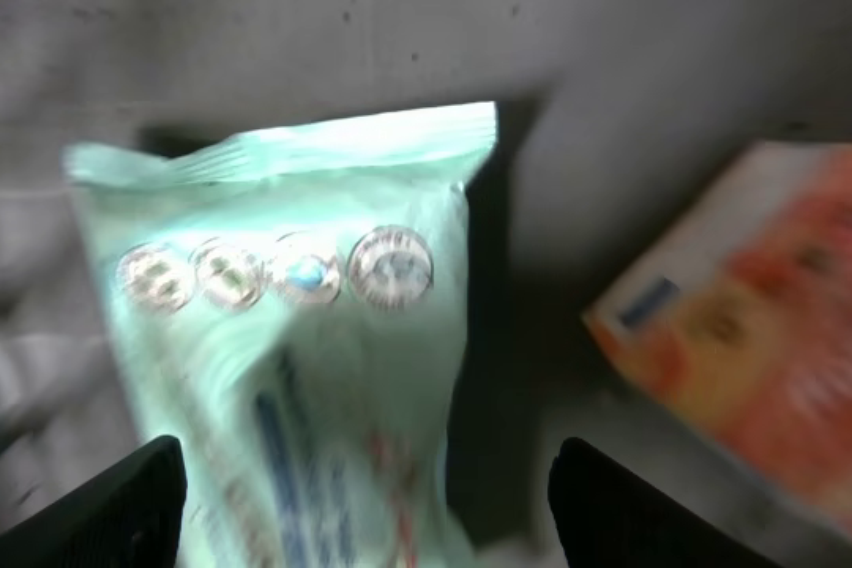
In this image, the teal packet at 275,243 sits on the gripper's left.
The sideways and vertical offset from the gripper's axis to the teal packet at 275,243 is 1.6 cm to the left and 3.6 cm up.
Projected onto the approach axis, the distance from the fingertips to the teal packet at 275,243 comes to 2.1 cm.
